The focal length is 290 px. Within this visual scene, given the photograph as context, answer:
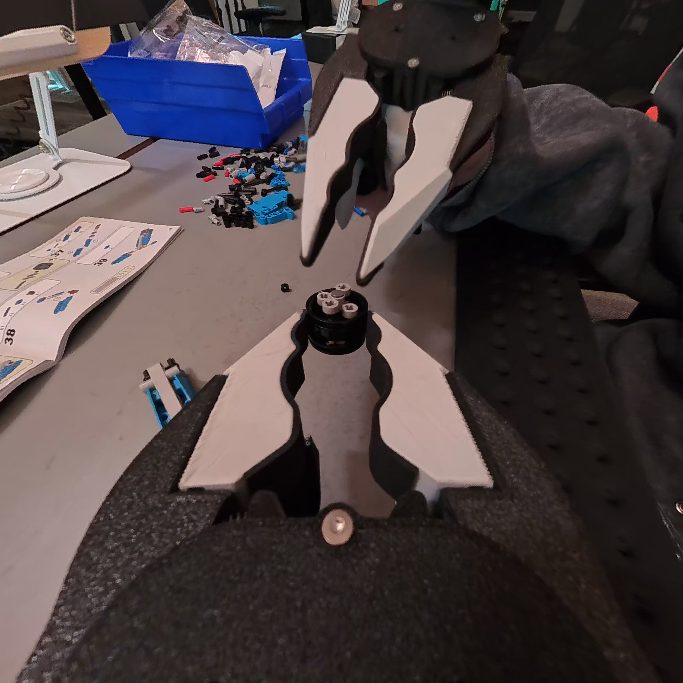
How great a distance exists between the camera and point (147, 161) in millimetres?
435

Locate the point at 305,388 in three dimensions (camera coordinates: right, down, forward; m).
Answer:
(-0.026, 0.034, 0.206)

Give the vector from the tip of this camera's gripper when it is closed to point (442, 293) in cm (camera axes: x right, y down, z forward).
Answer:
(9.3, -3.0, 11.1)

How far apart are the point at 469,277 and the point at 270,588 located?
10.28 inches

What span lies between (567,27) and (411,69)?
1367 millimetres

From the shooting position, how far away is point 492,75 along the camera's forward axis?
13.9cm

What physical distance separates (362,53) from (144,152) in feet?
1.551

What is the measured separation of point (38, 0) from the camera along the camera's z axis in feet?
0.949

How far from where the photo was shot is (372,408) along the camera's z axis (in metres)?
0.196

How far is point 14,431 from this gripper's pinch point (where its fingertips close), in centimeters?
22.8

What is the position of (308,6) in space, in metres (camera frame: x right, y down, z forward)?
(-0.269, -2.711, 2.317)

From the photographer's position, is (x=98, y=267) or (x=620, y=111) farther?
(x=98, y=267)

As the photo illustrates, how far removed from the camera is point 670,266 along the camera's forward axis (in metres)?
0.229

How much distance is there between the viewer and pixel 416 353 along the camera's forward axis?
0.103m

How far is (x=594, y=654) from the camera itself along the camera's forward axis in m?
0.039

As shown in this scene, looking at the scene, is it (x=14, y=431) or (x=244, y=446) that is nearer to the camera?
(x=244, y=446)

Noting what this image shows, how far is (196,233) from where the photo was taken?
0.322 metres

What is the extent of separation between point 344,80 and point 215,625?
20.8cm

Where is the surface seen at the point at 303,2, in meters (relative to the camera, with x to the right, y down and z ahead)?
(-0.307, -2.775, 2.347)

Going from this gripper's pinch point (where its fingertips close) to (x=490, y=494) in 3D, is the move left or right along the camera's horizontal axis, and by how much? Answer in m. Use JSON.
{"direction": "right", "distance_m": 0.032}

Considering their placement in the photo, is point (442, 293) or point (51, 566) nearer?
point (51, 566)

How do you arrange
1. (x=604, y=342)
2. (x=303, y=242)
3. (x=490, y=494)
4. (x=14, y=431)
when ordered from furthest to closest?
(x=604, y=342) → (x=14, y=431) → (x=303, y=242) → (x=490, y=494)

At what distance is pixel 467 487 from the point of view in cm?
6.2

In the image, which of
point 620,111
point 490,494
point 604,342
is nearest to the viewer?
point 490,494

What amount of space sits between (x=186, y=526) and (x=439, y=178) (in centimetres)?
15.2

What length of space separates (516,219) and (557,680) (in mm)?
322

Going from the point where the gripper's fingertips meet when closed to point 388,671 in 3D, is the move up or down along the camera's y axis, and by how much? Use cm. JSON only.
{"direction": "down", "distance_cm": 5.7}
